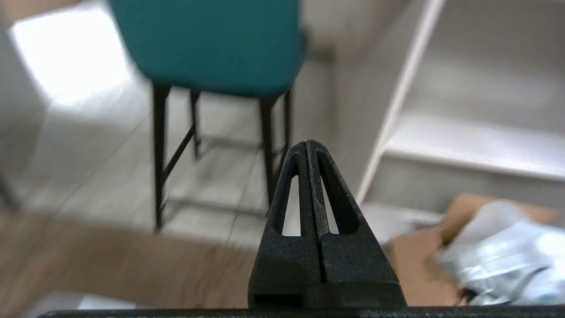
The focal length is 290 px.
Prompt: What's the camera-distance offset of the spot at pixel [97, 229] beyond the spot at pixel [269, 96] (mm)?
Response: 310

Prompt: Q: distance between the spot at pixel [130, 240] and the spot at pixel [530, 137] (mm)?
Response: 1205

Prompt: Identify the one closer to the camera: the spot at pixel [130, 240] or the spot at pixel [508, 168].
Response: spot at pixel [508, 168]

